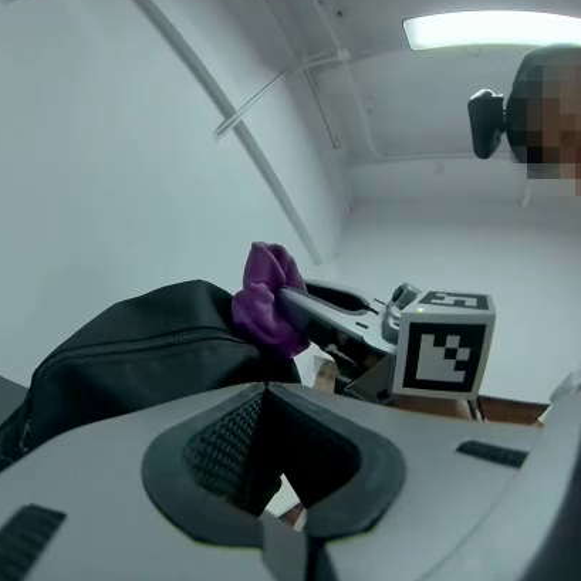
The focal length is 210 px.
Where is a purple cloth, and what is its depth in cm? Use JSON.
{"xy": [270, 270], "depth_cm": 22.1}
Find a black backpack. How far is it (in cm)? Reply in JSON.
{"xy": [169, 344], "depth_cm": 15.4}
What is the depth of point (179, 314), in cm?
17.5
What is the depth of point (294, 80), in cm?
122.5
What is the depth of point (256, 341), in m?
0.209
